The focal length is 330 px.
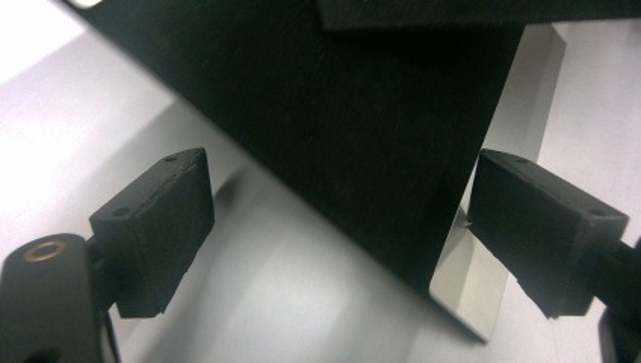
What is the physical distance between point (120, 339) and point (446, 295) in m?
0.092

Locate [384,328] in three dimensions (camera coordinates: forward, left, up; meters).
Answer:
(0.094, -0.019, -0.043)

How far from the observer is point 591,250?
0.056 m

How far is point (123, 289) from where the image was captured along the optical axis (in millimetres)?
64

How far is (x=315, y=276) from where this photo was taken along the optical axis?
97 millimetres

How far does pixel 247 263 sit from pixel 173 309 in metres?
0.022

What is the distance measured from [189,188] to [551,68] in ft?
0.606

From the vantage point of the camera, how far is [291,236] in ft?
0.330

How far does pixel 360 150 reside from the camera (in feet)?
0.335

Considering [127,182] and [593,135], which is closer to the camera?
[127,182]

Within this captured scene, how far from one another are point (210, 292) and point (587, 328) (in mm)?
121

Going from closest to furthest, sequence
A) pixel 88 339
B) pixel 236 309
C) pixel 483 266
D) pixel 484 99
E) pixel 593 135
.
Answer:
pixel 88 339 < pixel 236 309 < pixel 483 266 < pixel 484 99 < pixel 593 135

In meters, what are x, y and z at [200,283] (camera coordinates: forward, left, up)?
(0.090, 0.033, -0.028)

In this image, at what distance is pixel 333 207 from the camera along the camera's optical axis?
101 mm

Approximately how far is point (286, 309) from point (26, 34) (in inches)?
5.06

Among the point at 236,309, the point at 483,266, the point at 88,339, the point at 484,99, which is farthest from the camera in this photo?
the point at 484,99

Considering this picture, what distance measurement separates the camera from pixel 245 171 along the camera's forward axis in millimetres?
106

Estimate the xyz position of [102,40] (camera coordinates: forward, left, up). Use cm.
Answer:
(11.8, 7.9, 5.1)

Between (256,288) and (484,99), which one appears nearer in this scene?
(256,288)

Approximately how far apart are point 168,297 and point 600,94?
21.4cm

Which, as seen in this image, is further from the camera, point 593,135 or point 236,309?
point 593,135

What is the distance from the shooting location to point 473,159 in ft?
0.371

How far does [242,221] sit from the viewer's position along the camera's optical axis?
0.099m
